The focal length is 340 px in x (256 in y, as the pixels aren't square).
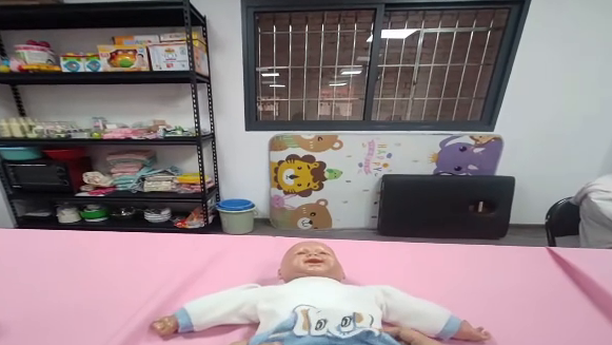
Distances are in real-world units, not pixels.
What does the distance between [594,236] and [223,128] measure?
1999 mm

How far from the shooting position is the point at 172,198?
229.1 centimetres

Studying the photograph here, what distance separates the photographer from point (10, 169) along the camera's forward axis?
2247 mm

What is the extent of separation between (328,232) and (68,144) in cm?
202.5

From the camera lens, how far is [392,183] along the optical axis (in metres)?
2.55

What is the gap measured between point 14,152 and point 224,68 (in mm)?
1691

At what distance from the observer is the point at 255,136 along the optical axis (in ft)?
7.62

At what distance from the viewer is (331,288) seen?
0.49 m

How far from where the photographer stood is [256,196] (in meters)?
2.38

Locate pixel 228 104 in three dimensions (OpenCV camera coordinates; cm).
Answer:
(-51.9, -58.1, 223.6)

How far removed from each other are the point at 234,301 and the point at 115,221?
230.2 cm

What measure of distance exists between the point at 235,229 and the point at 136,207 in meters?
0.80

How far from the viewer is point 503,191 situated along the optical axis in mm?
2647

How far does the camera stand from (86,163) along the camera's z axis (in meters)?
2.36

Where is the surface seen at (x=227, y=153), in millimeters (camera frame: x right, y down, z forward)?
(-556, -171, 2336)

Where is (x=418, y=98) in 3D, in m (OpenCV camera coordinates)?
(0.830, -0.727, 2.772)

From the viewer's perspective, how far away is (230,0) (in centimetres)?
212.5
